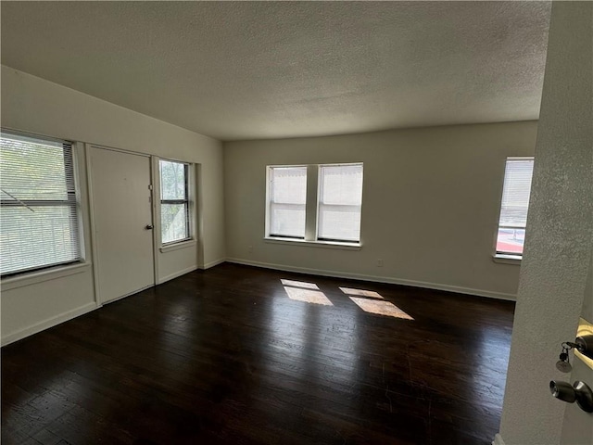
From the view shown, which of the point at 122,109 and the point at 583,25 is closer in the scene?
the point at 583,25

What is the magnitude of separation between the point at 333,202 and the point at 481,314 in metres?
2.53

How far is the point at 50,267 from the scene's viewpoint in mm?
2621

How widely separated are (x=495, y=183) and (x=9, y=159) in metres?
5.37

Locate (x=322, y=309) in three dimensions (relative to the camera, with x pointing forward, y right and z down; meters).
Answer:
(3.09, 0.32, 1.06)

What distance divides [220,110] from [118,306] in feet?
8.82

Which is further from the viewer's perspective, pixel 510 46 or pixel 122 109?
pixel 122 109

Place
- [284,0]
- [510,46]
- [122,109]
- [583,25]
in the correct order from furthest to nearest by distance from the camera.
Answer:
[122,109] → [510,46] → [284,0] → [583,25]

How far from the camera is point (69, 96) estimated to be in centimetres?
258

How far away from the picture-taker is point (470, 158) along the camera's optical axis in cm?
349

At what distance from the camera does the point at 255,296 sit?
11.4 feet

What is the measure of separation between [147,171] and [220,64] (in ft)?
7.26

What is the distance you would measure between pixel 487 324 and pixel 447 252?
1148 mm

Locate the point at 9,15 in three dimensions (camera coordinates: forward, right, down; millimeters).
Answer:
(1500, -1699, -1227)

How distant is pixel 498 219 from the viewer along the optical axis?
11.3 feet

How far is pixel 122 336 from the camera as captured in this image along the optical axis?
2432mm

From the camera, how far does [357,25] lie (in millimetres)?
1529

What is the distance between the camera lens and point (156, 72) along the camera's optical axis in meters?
2.16

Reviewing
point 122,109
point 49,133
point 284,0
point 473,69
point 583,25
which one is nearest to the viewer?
point 583,25

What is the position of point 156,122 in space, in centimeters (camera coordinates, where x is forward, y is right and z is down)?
(355, -197, -140)

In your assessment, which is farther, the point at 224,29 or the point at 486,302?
the point at 486,302

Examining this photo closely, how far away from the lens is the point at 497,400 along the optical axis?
1.72m

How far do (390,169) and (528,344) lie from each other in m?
3.08
